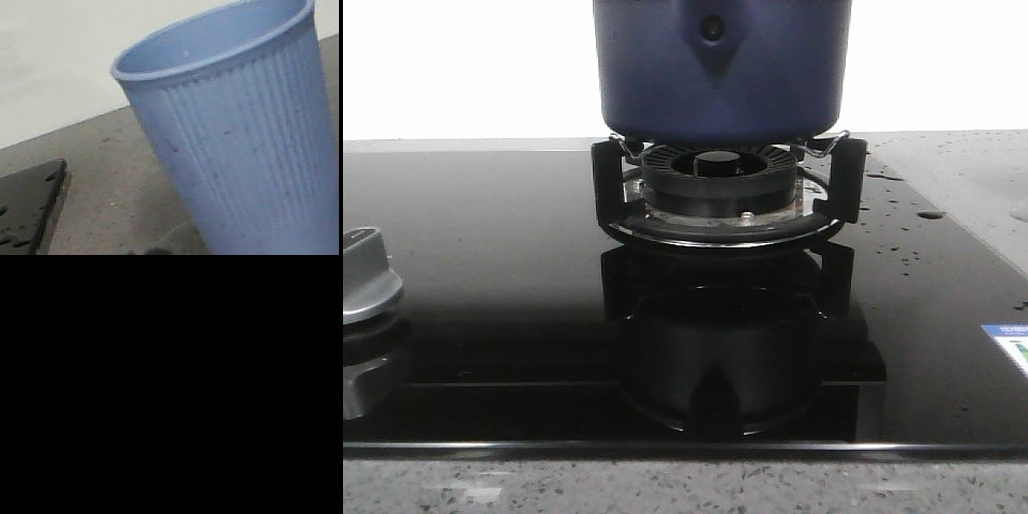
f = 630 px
[request] whats closer to the camera the light blue ribbed cup near 240,156 or the spot at pixel 108,251
[reply] The light blue ribbed cup near 240,156 is closer.
[request] What depth would a depth sensor at the camera report for the spot at pixel 246,12 (cm)?
[reply] The camera is 28.0 cm from the spot at pixel 246,12.
[request] is the spot at pixel 150,157 more distant from the lens than the spot at pixel 311,32
[reply] yep
[request] So how far away from us is the spot at pixel 294,102 in this picture (cm)?
[reply] 22.3 cm, roughly.
